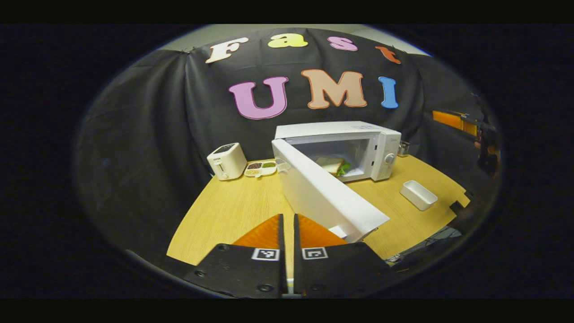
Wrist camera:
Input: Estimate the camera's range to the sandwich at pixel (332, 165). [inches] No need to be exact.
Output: 19 in.
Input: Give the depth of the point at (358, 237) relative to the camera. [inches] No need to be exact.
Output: 4 in.
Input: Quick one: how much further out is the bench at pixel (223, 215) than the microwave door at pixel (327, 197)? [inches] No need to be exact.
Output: 11 in.
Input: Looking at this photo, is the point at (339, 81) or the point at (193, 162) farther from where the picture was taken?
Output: The point at (193, 162).
